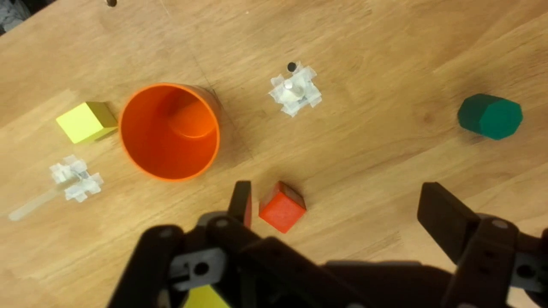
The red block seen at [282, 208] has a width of 4.1 centimeters.
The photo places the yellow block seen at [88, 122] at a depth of 29.1 centimeters.
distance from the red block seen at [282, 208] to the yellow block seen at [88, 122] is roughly 20.2 centimeters
